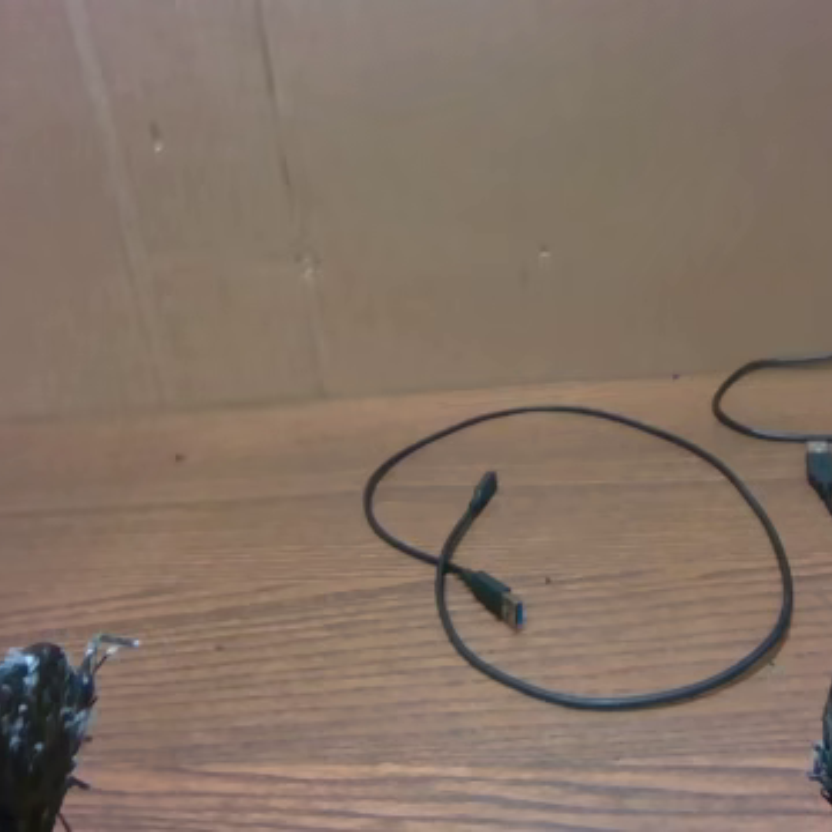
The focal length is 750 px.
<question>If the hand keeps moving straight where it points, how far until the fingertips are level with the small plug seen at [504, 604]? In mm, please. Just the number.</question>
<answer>231</answer>
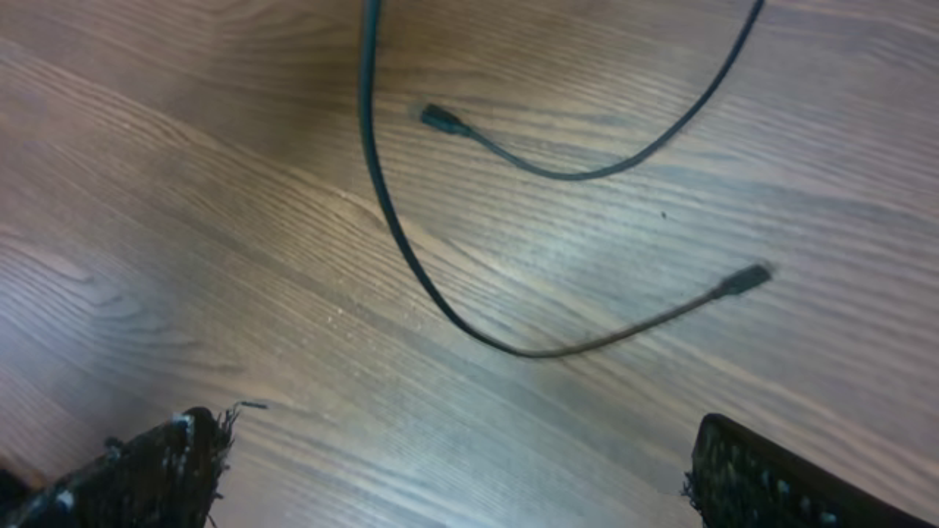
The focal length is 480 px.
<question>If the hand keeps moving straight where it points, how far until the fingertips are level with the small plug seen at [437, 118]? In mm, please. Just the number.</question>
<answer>289</answer>
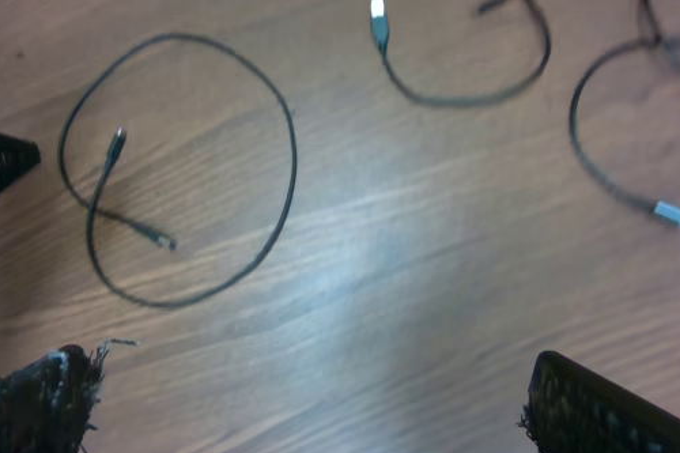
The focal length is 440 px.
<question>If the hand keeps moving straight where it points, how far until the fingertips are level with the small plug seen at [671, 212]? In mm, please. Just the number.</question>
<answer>268</answer>
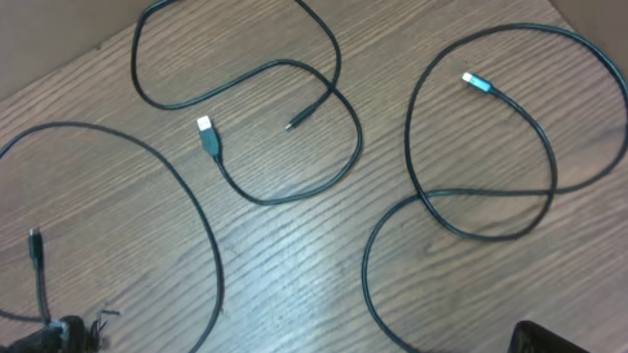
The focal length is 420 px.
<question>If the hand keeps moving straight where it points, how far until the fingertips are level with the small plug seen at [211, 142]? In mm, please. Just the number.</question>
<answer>332</answer>
